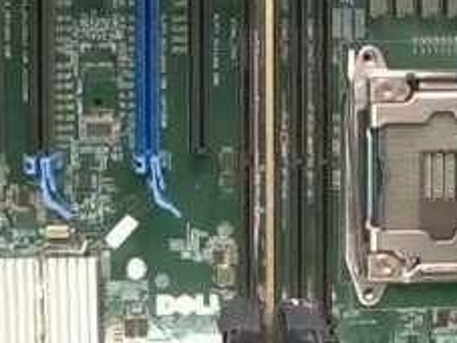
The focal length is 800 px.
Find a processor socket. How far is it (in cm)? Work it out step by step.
Location: (435, 138)
Edge pixels: (436, 72), (441, 281)
Span in pixels = sqrt((441 - 436)^2 + (281 - 72)^2) = 209 px
Physical span ≈ 8.3 cm
Depth = focal length * physical span / span in pixels = 800 * 8.3 / 209 = 31.8 cm
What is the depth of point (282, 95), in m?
0.31
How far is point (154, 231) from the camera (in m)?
0.31
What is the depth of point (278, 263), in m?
0.31
